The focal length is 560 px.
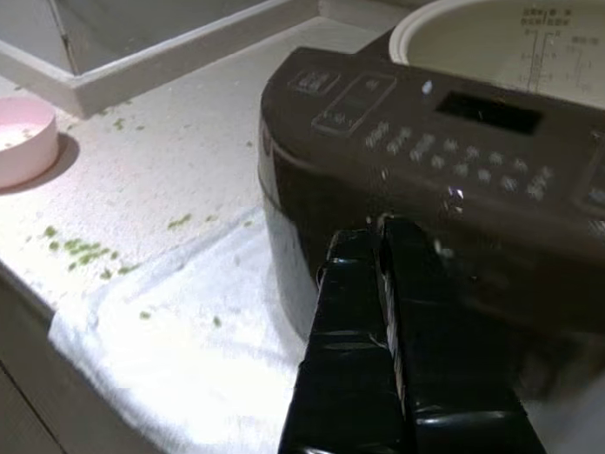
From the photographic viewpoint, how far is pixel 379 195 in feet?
0.62

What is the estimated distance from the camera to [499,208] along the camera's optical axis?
0.558 ft

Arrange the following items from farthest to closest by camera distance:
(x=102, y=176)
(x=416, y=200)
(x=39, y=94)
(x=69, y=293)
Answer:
1. (x=39, y=94)
2. (x=102, y=176)
3. (x=69, y=293)
4. (x=416, y=200)

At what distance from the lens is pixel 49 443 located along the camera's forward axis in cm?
83.7

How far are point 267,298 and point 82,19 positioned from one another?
15.74 inches

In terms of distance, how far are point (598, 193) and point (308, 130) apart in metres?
0.10

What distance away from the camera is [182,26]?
2.318 ft

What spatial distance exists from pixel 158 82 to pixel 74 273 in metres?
0.31

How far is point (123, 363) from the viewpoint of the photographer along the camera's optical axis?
14.43 inches

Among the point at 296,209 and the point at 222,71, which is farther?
the point at 222,71

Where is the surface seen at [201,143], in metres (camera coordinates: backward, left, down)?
(-0.567, 0.098, -0.080)

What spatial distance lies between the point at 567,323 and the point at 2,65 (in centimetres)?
73.7

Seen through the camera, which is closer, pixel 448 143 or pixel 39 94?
pixel 448 143

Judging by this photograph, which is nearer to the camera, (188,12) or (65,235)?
(65,235)

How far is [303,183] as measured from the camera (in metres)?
0.21

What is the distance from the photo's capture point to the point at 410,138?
0.657 ft

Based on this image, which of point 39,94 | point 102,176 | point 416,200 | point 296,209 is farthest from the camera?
point 39,94

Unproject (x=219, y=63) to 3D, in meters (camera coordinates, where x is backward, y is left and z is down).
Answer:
(-0.713, 0.100, -0.200)

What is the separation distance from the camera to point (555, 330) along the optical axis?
17.9 centimetres

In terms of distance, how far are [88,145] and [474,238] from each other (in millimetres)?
506

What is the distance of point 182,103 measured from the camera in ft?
2.10

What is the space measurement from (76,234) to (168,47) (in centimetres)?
29.5

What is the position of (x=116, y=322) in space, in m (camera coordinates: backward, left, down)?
(-0.389, 0.126, 0.066)
